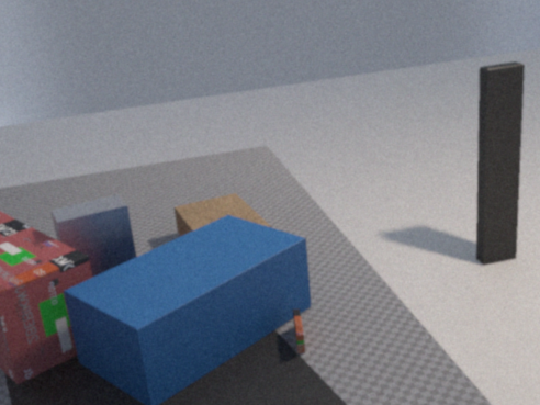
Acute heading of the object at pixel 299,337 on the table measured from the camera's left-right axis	87°
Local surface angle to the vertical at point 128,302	90°
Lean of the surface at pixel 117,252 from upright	0°
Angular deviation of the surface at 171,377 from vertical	0°
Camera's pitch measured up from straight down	68°
